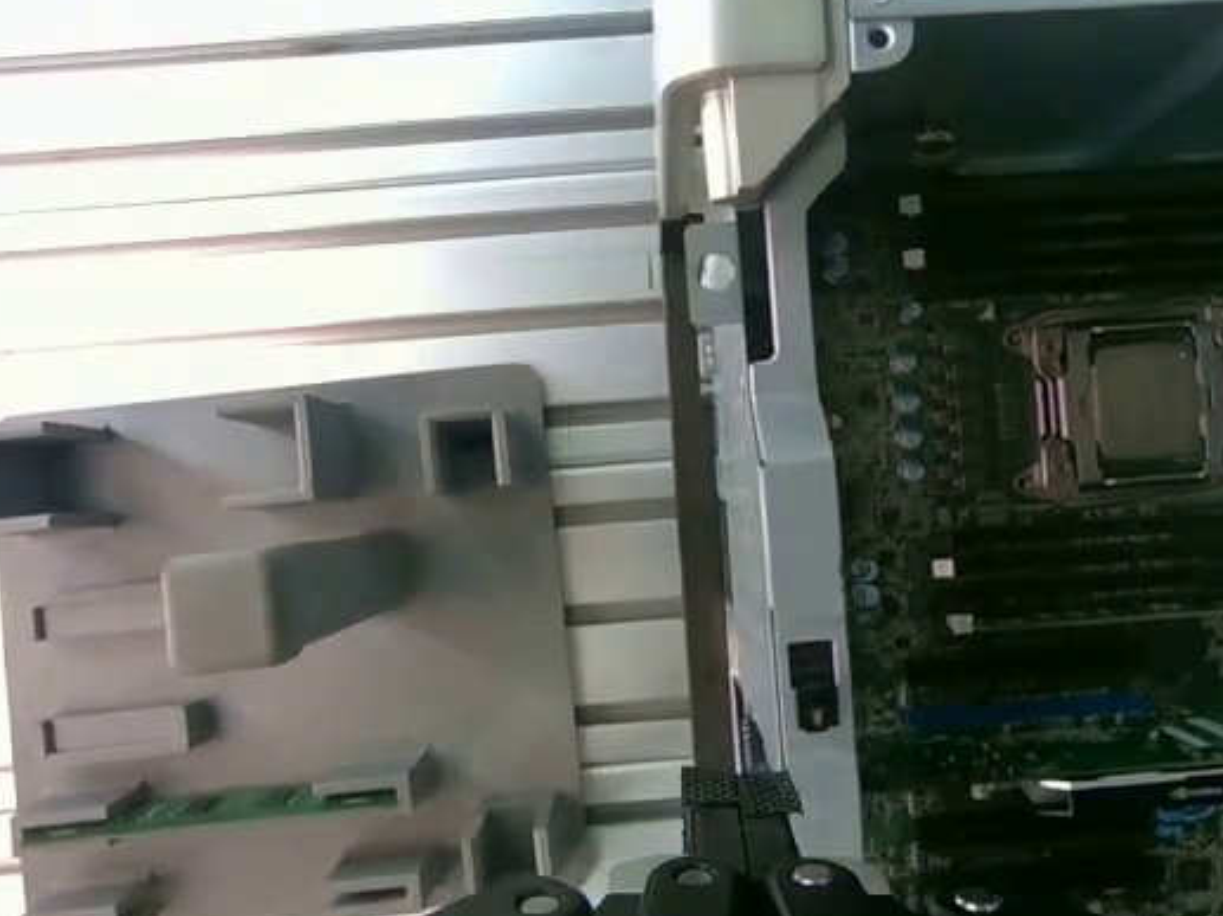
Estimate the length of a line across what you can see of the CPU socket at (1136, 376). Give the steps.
Real size ≈ 7.0 cm
Edges: (1132, 309), (1144, 491)
Apparent size = √((1144 - 1132)² + (491 - 309)²) = 182 px
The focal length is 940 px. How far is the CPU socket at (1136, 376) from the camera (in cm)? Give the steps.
Distance = focal length × real size / apparent size = 940 × 7.0 / 182 = 36.2 cm
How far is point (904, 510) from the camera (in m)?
0.357
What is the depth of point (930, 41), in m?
0.223
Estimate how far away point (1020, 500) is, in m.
0.357
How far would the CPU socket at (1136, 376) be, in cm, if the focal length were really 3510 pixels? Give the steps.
Distance = focal length × real size / apparent size = 3510 × 7.0 / 182 = 135.0 cm
